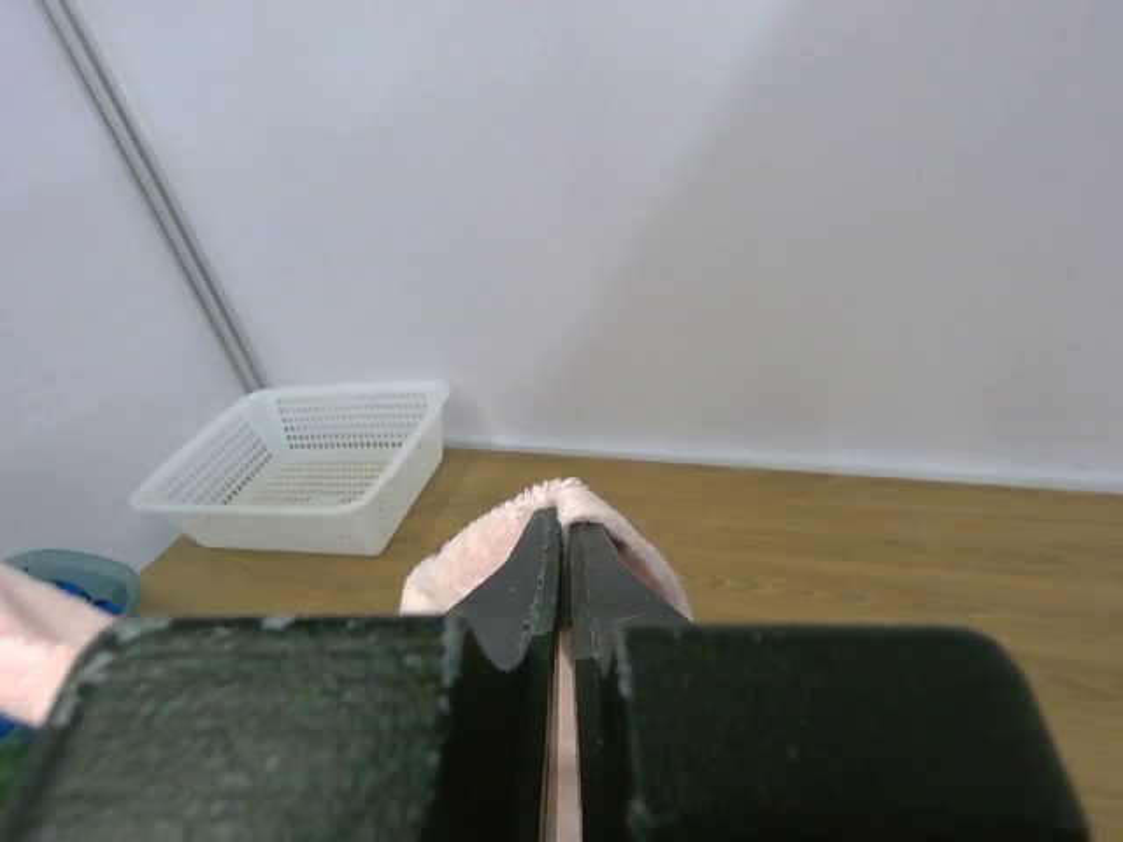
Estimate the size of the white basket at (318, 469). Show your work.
Actual span ≈ 35.4 cm
Opposite edges: (157, 470), (434, 470)
Span in pixels = 434 - 157 = 277 px
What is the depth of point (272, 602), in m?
0.774
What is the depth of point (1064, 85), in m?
0.500
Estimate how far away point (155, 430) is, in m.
0.945
